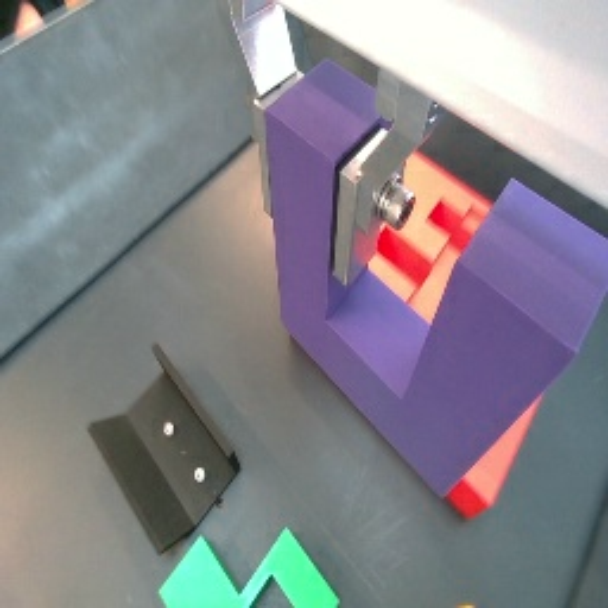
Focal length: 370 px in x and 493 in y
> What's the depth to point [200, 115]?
52.6 centimeters
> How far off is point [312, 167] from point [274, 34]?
5.8 centimeters
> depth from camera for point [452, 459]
23.4 centimeters
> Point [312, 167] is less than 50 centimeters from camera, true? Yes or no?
Yes
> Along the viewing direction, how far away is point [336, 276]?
23.9 centimeters
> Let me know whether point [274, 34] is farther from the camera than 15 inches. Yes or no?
No
